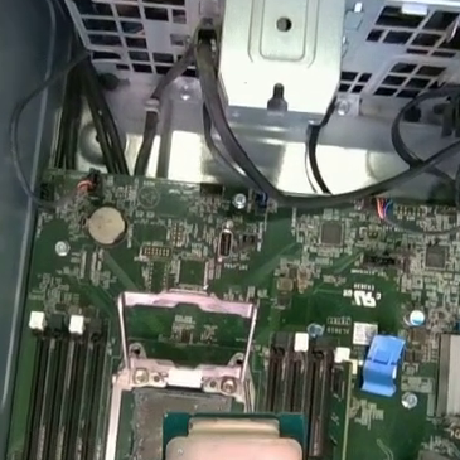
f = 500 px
If the blue connector gets towed away from the middle of the image, which side goes first, left or right? right
In an unaltered print of this photo, which half, left or right, should you tell a friend to check for the blue connector? right
